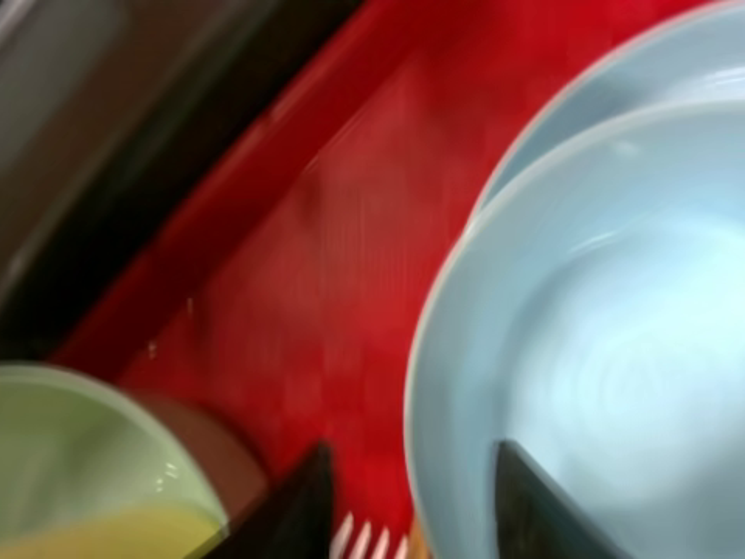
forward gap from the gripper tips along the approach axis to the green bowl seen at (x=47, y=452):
45 mm
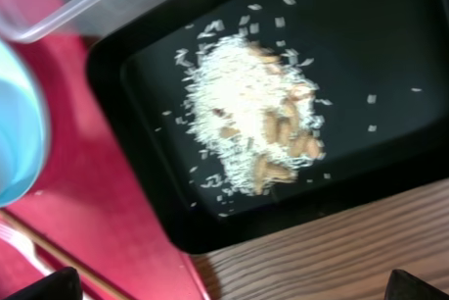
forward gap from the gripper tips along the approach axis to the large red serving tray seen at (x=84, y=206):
206 mm
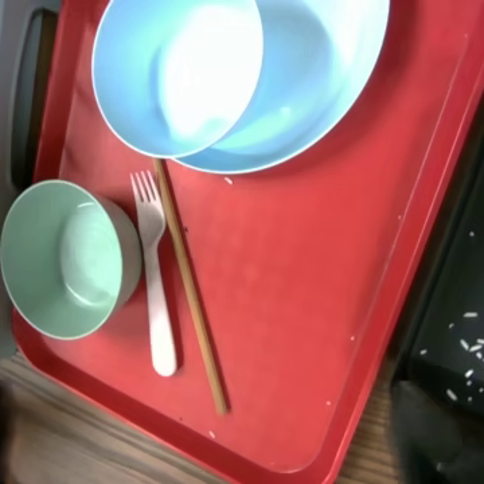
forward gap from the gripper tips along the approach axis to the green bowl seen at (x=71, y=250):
264 mm
